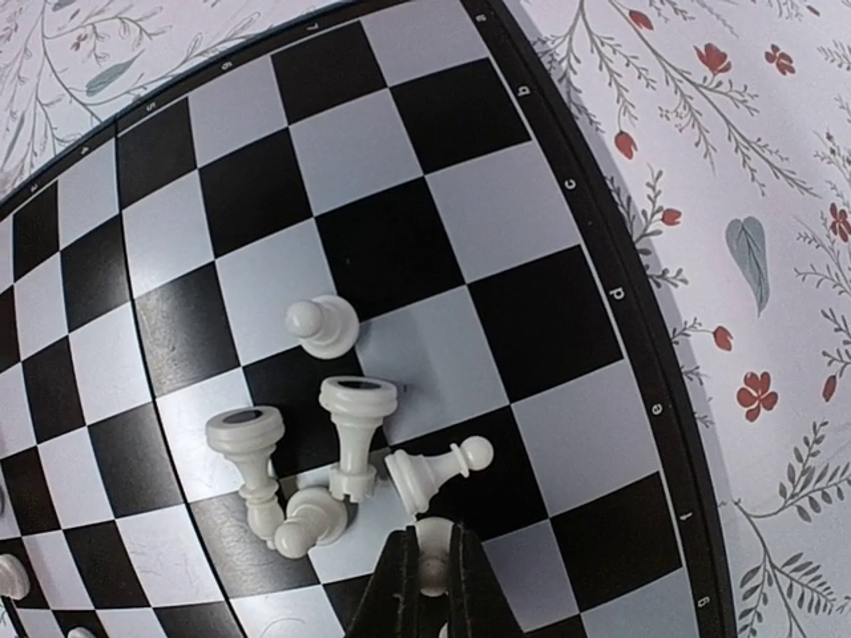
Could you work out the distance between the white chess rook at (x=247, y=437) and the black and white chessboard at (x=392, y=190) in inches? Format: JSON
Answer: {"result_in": 2.8}
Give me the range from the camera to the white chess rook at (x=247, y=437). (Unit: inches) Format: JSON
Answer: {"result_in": 3.7}
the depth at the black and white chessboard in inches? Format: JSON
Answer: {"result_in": 4.6}
